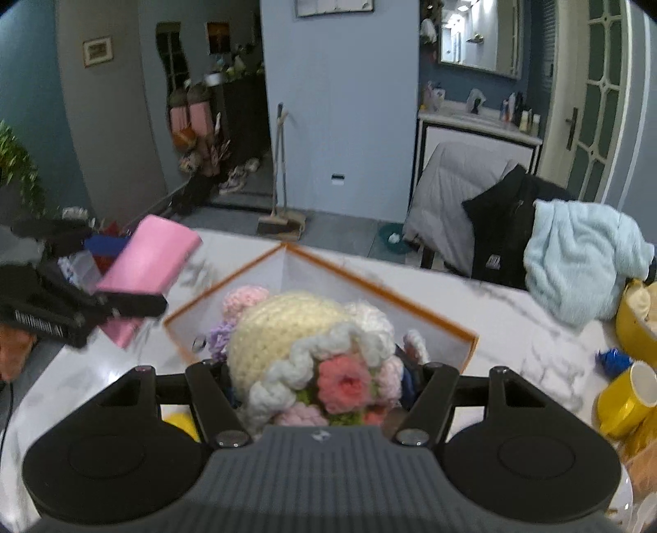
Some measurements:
Between the orange-rimmed box at pixel (357,283) and point (69,329), which is at greater depth?
Looks like the orange-rimmed box at pixel (357,283).

How distant is the orange-rimmed box at pixel (357,283) from the marble table at pixel (513,328)?
~11.6 inches

What distance separates the marble table at pixel (513,328) from the camera?
The marble table at pixel (513,328) sits about 17.5 inches away.

